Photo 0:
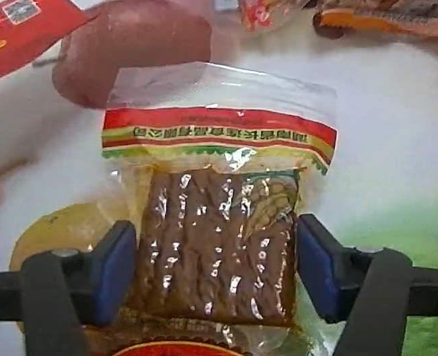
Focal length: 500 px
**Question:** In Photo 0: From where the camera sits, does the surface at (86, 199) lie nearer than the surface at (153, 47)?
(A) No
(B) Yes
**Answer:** B

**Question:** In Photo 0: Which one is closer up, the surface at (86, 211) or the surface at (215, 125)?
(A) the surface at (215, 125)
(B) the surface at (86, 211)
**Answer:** A

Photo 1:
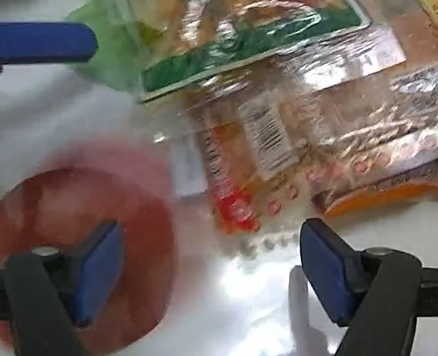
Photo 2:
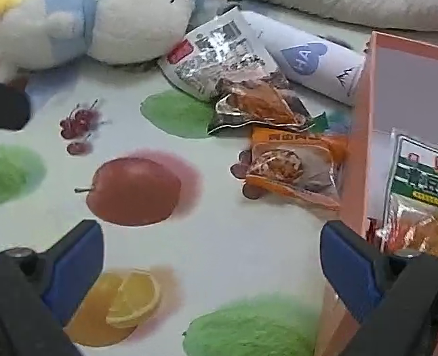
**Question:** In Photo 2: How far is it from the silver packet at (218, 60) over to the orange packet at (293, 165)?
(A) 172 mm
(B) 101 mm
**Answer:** A

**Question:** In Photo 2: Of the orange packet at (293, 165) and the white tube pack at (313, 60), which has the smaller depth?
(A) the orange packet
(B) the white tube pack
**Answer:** A

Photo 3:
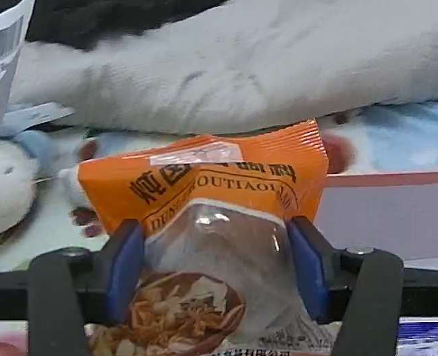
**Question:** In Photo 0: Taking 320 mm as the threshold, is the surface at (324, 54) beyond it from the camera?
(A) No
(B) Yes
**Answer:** A

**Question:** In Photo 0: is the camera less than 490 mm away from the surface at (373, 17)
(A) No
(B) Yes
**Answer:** B

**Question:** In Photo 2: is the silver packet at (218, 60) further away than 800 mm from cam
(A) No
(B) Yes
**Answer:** A

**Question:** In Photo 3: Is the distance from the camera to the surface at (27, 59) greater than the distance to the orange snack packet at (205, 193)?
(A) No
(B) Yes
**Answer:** B

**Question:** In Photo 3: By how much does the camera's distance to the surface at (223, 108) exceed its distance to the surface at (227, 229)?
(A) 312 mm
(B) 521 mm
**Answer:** B

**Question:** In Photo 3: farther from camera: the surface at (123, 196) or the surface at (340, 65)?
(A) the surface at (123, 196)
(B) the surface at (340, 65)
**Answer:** B

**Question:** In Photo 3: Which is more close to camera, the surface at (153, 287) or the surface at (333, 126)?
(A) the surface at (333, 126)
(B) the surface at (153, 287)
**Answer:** B

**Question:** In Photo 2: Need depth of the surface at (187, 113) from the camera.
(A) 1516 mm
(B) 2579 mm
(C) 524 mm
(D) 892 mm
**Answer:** C

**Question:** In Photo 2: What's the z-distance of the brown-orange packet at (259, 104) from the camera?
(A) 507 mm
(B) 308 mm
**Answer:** A

